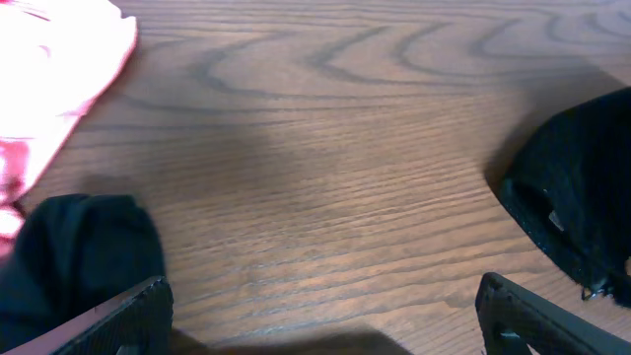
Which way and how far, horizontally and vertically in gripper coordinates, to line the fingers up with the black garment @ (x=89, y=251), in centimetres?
left: 12.5, down: 4.0

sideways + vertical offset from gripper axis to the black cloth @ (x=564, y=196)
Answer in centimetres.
right: 22.3, down: 6.9

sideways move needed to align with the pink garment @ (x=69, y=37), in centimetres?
left: 19.4

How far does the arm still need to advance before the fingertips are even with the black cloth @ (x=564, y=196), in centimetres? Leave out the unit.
18.0

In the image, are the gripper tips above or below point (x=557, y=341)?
above

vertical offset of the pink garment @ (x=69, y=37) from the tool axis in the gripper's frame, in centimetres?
up: 6.2

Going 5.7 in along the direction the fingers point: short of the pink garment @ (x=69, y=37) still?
yes

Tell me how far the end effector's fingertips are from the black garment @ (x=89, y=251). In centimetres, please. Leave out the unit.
14.7

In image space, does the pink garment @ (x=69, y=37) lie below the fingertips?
no

